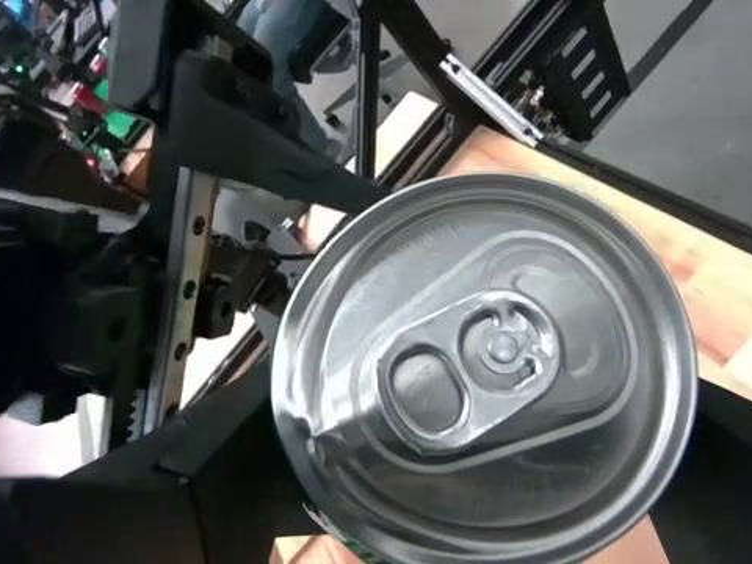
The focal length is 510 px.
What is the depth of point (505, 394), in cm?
7.4
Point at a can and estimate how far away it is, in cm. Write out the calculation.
Position in the image: (488, 365)
Edges: (273, 371), (694, 366)
Size in the image = sqrt((694 - 273)^2 + (371 - 366)^2) = 421 px
Actual size ≈ 6.4 cm
Depth = focal length * actual size / size in the image = 510 * 6.4 / 421 = 7.8 cm
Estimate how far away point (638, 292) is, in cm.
7.9
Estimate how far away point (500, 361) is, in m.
0.076
